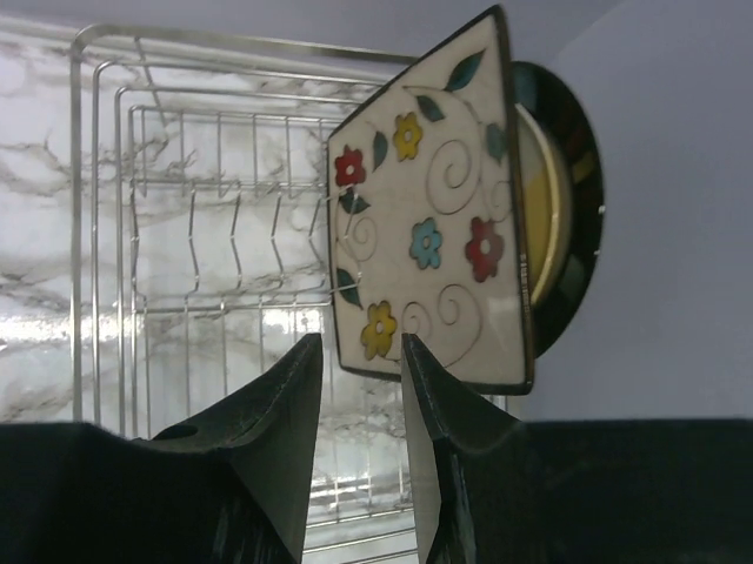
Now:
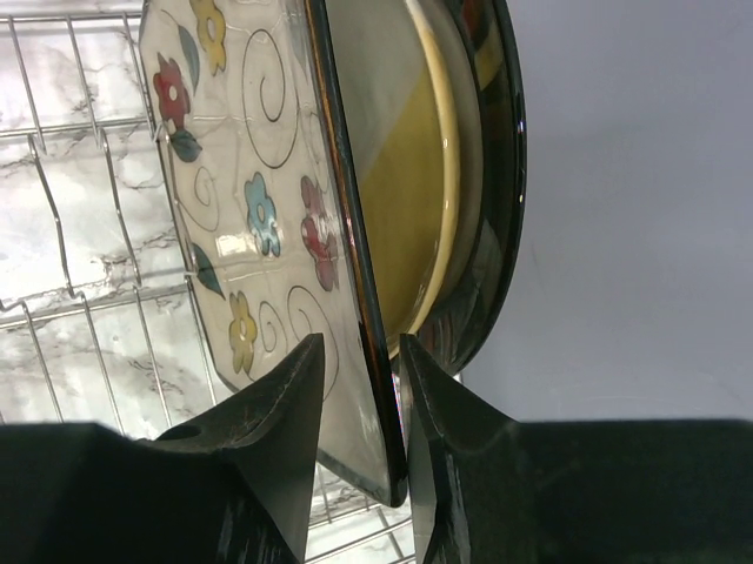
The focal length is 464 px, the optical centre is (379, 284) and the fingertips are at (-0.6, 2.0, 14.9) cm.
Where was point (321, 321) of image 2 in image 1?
[470, 304]
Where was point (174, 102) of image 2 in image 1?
[349, 175]
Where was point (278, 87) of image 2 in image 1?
[464, 169]
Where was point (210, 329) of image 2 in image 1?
[342, 333]
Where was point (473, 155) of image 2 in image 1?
[565, 224]
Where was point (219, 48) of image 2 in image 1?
[411, 147]
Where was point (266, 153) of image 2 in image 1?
[442, 205]
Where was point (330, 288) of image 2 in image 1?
[486, 282]
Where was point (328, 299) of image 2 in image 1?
[483, 288]
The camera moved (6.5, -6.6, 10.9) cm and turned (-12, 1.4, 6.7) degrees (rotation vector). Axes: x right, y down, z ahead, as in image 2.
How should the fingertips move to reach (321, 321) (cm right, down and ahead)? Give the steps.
In image 1: (470, 304)
Lens distortion: small
Corrected for the turn = (470, 304) rotated by (12, -1.4, -6.7) degrees = (456, 196)
Disparity in x = 456 - 321 = 135 px
Pixels from centre = 456 - 379 = 77 px
Depth = (focal length * move right - pixels from centre * move ahead) / disparity = (464 * 6.5 - 77 * 10.9) / 135 = (3016 - 839.3) / 135 = 2176.7 / 135 = 16.1 cm
Right of the camera = (x - centre x) * depth / focal length = (321 - 379) * 16.1 / 464 = -2.0 cm
Down from the camera = (y - centre y) * depth / focal length = (321 - 284) * 16.1 / 464 = 1.3 cm
Offset = (right, down, depth) - fingertips = (-2.0, 1.3, 16.1) - (-0.6, 2.0, 14.9) = (-1.4, -0.7, 1.2) cm
Would closing now pinch that exact spot? maybe
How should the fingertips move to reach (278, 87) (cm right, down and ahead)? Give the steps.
In image 1: (464, 169)
Lens distortion: small
Corrected for the turn = (464, 169) rotated by (12, -1.4, -6.7) degrees = (438, 50)
Disparity in x = 438 - 278 = 160 px
Pixels from centre = 438 - 379 = 59 px
Depth = (focal length * move right - pixels from centre * move ahead) / disparity = (464 * 6.5 - 59 * 10.9) / 160 = (3016 - 643.1) / 160 = 2372.9 / 160 = 14.8 cm
Right of the camera = (x - centre x) * depth / focal length = (278 - 379) * 14.8 / 464 = -3.2 cm
Down from the camera = (y - centre y) * depth / focal length = (87 - 284) * 14.8 / 464 = -6.3 cm
Offset = (right, down, depth) - fingertips = (-3.2, -6.3, 14.8) - (-0.6, 2.0, 14.9) = (-2.6, -8.3, -0.1) cm
Would closing now pinch that exact spot? no
